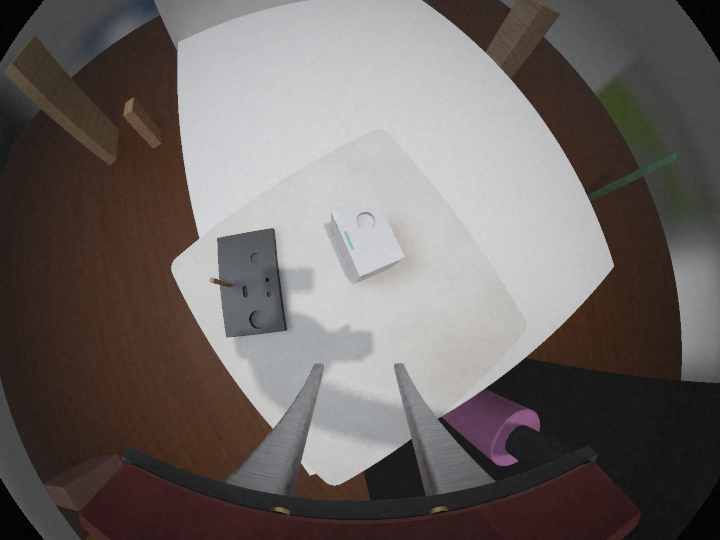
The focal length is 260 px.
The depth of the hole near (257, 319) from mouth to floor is 0.8 cm.
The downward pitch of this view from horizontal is 79°.
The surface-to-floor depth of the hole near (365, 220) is 0.6 cm.
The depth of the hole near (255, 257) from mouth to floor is 0.3 cm.
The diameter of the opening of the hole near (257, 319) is 2.0 cm.
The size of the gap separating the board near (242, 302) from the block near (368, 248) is 6.3 cm.
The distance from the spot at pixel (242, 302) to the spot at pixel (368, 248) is 14.7 cm.
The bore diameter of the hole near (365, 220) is 1.7 cm.
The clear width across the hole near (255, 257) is 1.1 cm.
